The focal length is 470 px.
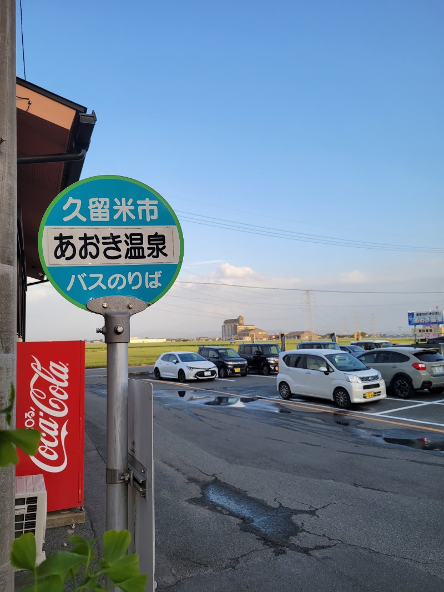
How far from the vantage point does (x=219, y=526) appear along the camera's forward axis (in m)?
5.03

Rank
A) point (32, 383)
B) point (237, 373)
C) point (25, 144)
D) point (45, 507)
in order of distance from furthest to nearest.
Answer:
point (237, 373), point (25, 144), point (32, 383), point (45, 507)

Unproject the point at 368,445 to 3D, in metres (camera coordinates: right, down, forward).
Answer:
(2.69, 2.74, 8.62)

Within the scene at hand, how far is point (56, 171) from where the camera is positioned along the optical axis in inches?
249

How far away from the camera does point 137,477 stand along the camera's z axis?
78.1 inches

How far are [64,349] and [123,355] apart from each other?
131 inches

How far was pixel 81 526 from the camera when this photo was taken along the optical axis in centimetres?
495

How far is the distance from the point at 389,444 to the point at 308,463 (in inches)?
86.2

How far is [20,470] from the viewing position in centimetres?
470

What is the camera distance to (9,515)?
1771 mm

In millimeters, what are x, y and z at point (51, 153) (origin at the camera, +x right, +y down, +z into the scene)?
(-2129, -1782, 5887)

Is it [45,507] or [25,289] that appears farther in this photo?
[25,289]

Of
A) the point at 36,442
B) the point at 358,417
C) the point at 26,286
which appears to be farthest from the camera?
the point at 26,286

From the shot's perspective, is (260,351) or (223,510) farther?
(260,351)

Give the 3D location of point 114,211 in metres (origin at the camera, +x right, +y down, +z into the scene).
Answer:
(-0.53, -0.41, 2.30)

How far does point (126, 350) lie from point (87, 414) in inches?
445

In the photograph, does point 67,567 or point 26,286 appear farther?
point 26,286

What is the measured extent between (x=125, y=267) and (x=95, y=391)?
55.4 feet

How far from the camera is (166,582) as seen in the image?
12.6 feet

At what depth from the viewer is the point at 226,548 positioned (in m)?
4.49

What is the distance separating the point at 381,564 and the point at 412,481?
103 inches

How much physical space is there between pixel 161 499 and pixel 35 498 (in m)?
2.24

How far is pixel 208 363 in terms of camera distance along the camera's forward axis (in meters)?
22.3
